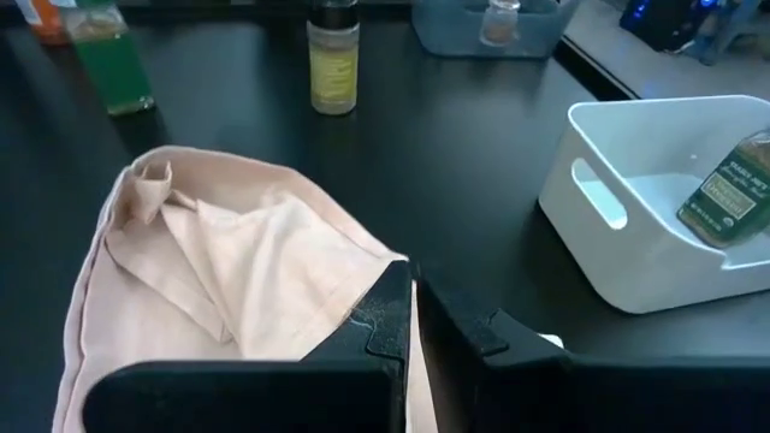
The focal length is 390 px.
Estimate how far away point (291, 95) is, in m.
0.408
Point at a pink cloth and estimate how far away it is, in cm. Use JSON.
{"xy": [234, 265], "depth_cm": 22.8}
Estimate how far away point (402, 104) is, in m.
0.416
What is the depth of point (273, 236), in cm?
23.6
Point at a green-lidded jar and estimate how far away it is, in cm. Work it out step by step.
Location: (92, 18)
Edges: (83, 63), (131, 39)
Size in pixels = sqrt((131 - 83)^2 + (63 - 39)^2) = 54 px
Real size ≈ 4.2 cm
Depth = focal length * real size / size in pixels = 390 * 4.2 / 54 = 30.3 cm
